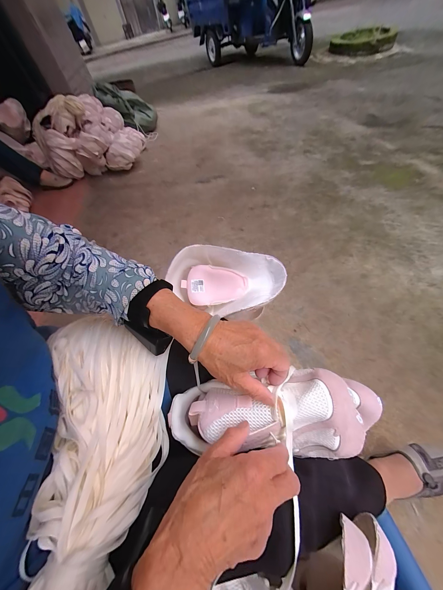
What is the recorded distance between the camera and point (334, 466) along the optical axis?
357mm

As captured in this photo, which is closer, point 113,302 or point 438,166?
point 113,302

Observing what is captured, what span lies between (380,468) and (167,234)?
1.172 metres

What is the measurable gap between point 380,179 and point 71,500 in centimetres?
183.1

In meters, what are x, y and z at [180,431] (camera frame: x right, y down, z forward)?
(-0.056, 0.185, 0.290)

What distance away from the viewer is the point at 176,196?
4.428ft

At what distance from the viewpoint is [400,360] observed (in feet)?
2.197

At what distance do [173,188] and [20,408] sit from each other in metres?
1.435

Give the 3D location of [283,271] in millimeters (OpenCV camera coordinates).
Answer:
(115, -43, 398)

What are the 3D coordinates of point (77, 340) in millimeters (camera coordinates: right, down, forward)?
(-213, 67, 317)

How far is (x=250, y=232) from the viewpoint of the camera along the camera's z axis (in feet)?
3.922

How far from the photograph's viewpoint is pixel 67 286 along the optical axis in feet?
0.883

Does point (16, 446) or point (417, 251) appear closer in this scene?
point (16, 446)

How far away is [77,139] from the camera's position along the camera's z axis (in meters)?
1.420

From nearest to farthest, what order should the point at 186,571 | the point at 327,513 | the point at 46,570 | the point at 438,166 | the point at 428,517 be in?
the point at 186,571, the point at 46,570, the point at 327,513, the point at 428,517, the point at 438,166

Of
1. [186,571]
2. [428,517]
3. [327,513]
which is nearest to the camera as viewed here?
[186,571]

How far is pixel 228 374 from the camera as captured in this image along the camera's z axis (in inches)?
9.48

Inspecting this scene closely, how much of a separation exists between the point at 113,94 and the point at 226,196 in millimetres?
1552

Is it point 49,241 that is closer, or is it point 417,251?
point 49,241

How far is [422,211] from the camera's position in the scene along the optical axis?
1107mm

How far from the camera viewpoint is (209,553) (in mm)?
163

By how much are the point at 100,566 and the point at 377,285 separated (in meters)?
1.017

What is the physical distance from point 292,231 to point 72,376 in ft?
3.455
